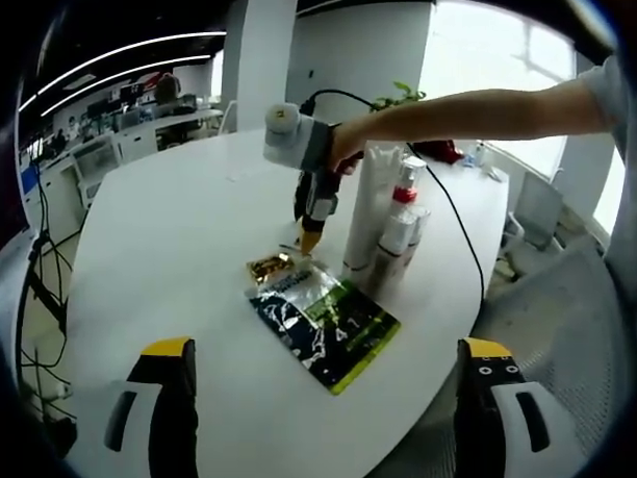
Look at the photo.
### Compared with the white table located at x=177, y=243, is point x=156, y=121 farther from the camera?
yes

### Estimate the camera's range to point x=426, y=269.
about 32.6 cm

### Point x=320, y=71 and the white table located at x=177, y=243: distance?
about 336.4 cm

### What's the depth of point x=149, y=338 in this frame?
about 18.6 cm

